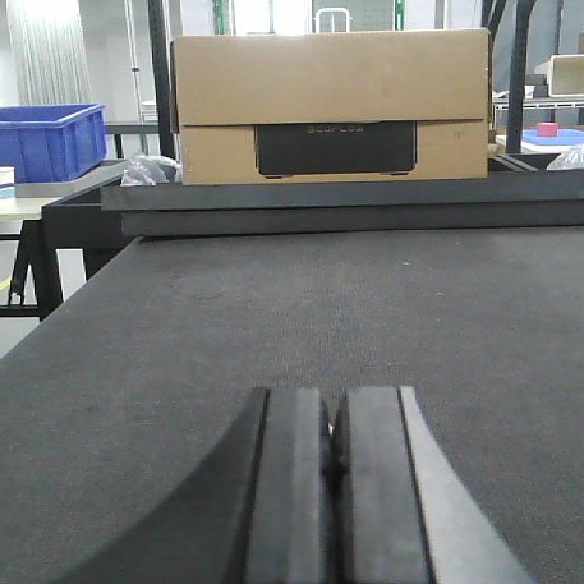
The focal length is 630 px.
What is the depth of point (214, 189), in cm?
90.7
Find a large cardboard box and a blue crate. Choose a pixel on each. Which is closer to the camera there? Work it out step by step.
Large cardboard box: at (338, 105), depth ≈ 99.9 cm
Blue crate: at (56, 142), depth ≈ 162.7 cm
Compare the depths: 99.9 < 162.7
Closer: large cardboard box
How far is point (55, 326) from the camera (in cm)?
63.4
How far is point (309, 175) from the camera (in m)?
1.024
